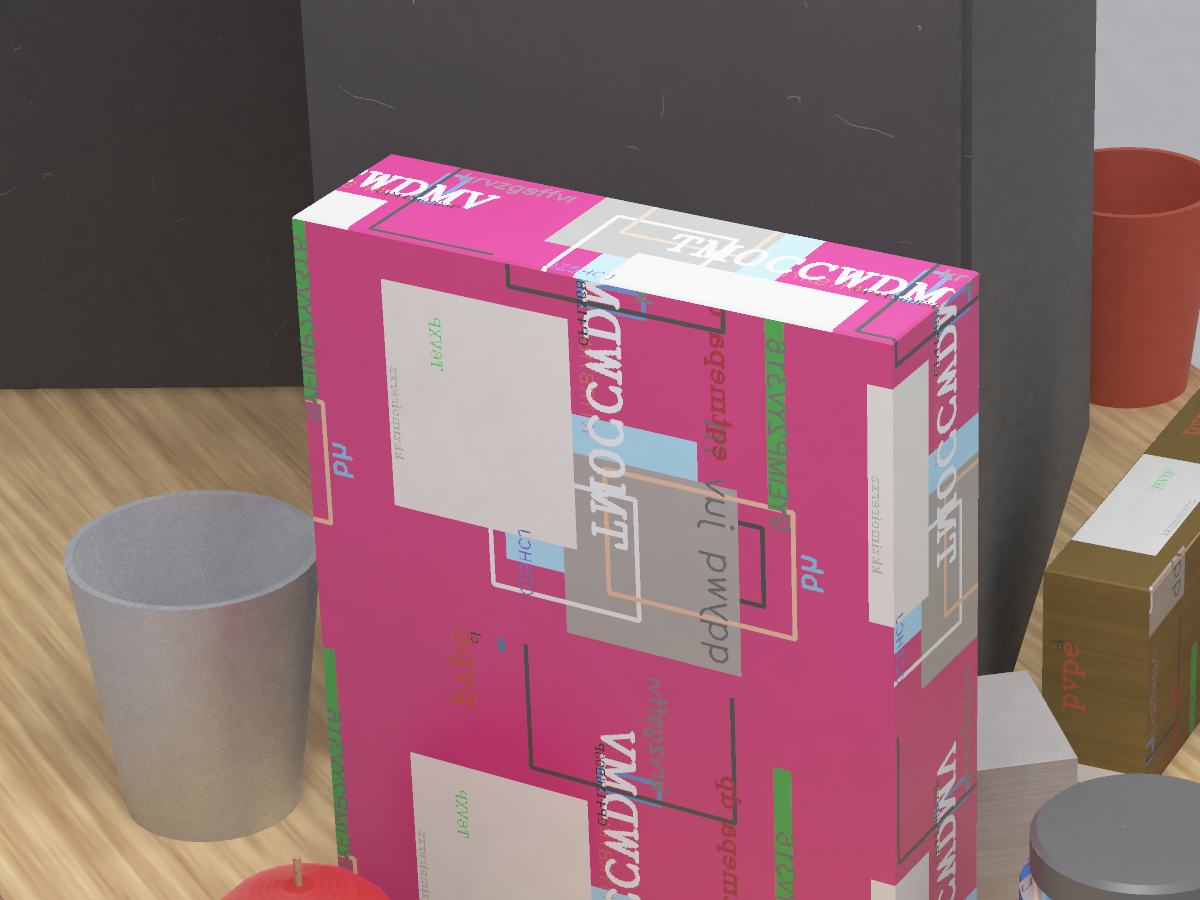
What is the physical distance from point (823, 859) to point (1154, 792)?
10.3 cm

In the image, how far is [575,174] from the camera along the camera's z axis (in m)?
1.444

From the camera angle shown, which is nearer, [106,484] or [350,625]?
[350,625]

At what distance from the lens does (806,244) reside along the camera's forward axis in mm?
1312

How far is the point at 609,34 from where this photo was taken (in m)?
1.418

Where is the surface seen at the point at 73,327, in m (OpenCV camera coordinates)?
(-0.223, -0.052, 1.846)

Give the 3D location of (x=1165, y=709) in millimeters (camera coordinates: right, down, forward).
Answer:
(199, 91, 1536)

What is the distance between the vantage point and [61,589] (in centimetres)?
170.1

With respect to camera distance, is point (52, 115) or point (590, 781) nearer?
point (590, 781)

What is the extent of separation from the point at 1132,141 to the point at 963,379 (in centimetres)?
247.9

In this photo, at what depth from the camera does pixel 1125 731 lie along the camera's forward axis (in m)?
1.524

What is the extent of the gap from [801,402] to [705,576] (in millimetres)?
74

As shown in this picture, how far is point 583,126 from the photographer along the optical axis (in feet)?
4.708

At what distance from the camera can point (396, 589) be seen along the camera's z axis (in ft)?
4.546

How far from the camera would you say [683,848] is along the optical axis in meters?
1.367

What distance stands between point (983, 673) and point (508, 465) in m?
0.265

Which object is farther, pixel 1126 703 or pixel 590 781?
pixel 1126 703
